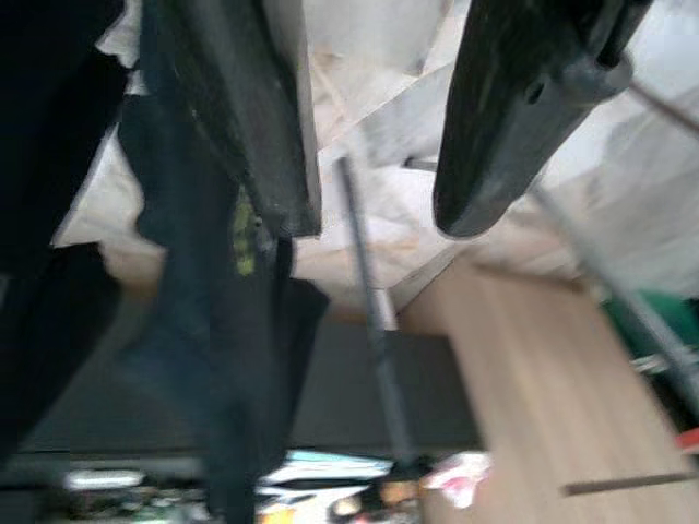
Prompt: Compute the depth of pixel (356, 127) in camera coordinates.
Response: 91.9cm

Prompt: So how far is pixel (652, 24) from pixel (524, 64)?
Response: 105.4cm

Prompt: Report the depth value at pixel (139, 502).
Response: 93.5cm

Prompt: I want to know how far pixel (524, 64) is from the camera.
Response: 6.7cm

